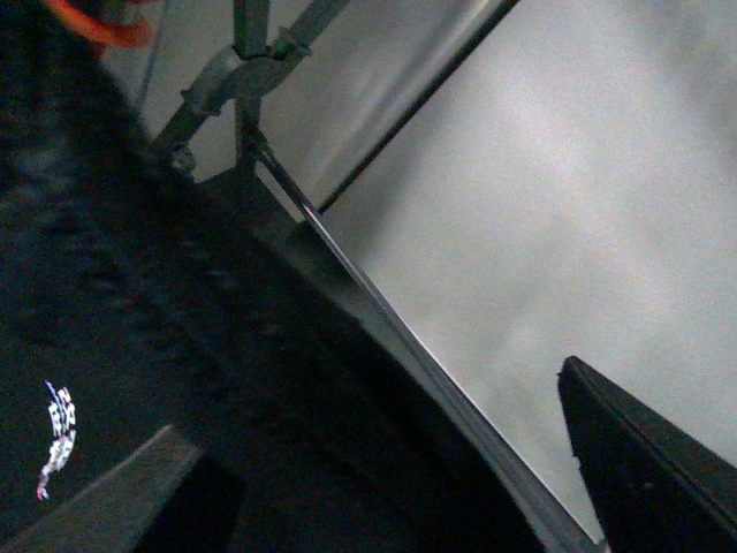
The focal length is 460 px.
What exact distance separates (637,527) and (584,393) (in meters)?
0.02

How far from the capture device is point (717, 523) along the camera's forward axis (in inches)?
2.42

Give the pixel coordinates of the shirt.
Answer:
[127, 312]

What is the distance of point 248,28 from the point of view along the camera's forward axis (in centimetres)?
55.6

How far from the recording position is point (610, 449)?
0.267ft

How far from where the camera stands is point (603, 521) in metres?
0.08

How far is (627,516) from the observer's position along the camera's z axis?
0.257 ft

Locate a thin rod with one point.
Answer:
(358,274)

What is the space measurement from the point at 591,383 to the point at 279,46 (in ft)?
2.25

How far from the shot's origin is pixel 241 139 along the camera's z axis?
2.807 feet

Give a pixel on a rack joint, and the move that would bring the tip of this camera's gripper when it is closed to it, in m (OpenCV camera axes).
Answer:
[237, 70], offset (-0.184, -0.307, 0.513)

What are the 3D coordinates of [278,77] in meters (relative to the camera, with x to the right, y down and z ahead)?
(-0.138, -0.314, 0.699)

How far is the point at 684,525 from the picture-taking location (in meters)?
0.07

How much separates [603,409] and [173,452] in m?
0.07

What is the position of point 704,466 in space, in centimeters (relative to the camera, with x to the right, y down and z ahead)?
(5.1, 2.7, 6.8)

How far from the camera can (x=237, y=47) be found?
59.4cm
